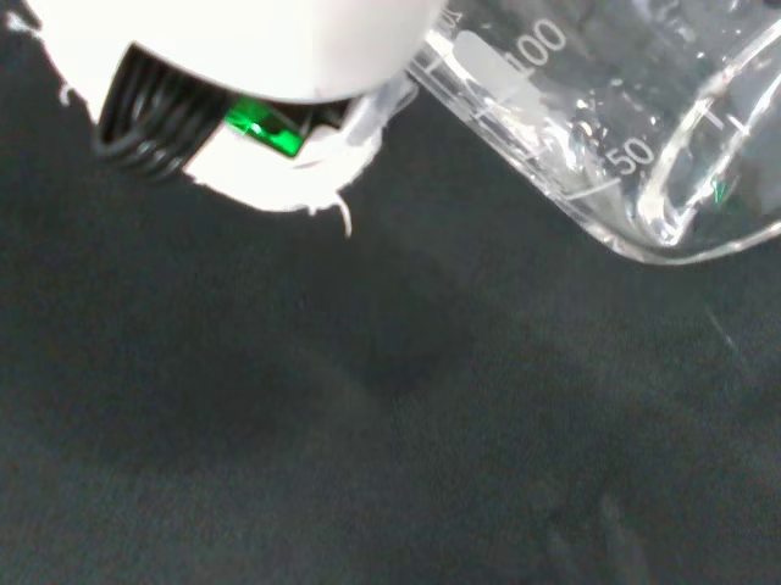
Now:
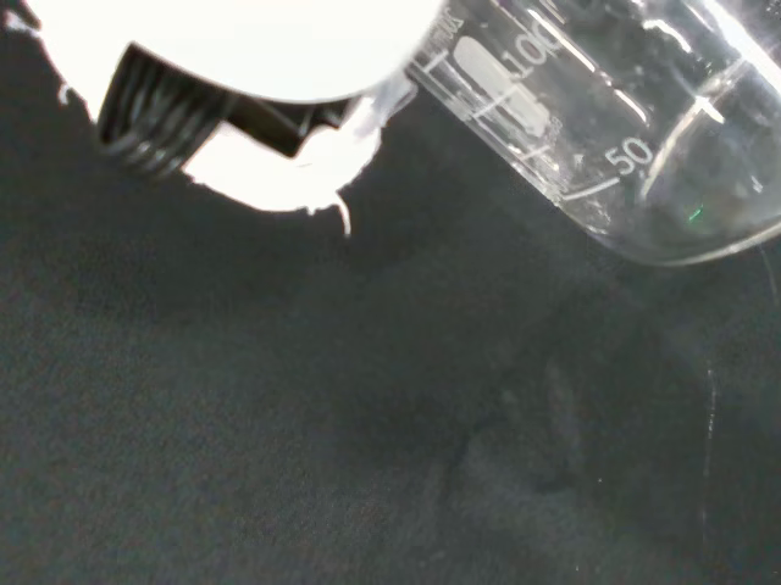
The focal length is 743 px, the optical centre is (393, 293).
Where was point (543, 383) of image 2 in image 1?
[602, 526]
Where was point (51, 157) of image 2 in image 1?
[71, 312]
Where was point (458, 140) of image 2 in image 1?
[473, 261]
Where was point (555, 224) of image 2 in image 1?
[592, 340]
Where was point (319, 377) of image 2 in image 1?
[336, 527]
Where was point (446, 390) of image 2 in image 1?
[483, 539]
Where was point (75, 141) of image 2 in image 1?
[93, 295]
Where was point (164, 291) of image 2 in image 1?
[172, 438]
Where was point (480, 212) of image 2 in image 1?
[504, 333]
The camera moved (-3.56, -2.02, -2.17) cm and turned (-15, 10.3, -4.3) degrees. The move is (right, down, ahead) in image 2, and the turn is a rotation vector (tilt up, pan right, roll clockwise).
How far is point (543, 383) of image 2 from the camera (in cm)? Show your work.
Match in image 1: (602, 526)
Lens distortion: small
Without the rotation = (602, 526) rotated by (15, -10.3, 4.3) degrees = (447, 329)
Shift in x = 447 - 543 = -96 px
Pixels from centre = 447 - 393 = 54 px
Depth = (focal length × move right - pixels from centre × move ahead) / shift = (743 × (-3.56) - 54 × (-2.17)) / (-96) = (-2645.08 - (-117.18)) / (-96) = -2527.9 / (-96) = 26.3 cm
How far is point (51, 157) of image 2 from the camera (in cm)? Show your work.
Match in image 1: (71, 312)
Lens distortion: small
Without the rotation = (71, 312) rotated by (15, -10.3, 4.3) degrees = (-111, 71)
Shift in x = -111 - 51 = -162 px
Pixels from centre = -111 - 393 = -504 px
Depth = (focal length × move right - pixels from centre × move ahead) / shift = (743 × (-3.56) - (-504) × (-2.17)) / (-162) = (-2645.08 - 1093.68) / (-162) = -3738.76 / (-162) = 23.1 cm
